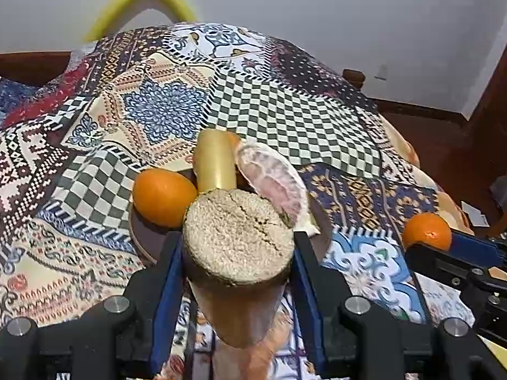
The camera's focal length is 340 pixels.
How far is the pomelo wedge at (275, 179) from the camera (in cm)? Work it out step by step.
Physical size ≈ 10.6 cm
Endpoints: (238, 143), (312, 216)
Size in pixels = √((312 − 238)² + (216 − 143)²) = 104 px
Distance = focal length × physical size ÷ size in pixels = 340 × 10.6 ÷ 104 = 34.7 cm
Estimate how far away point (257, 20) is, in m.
1.426
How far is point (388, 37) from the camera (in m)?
1.567
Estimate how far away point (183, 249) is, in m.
0.106
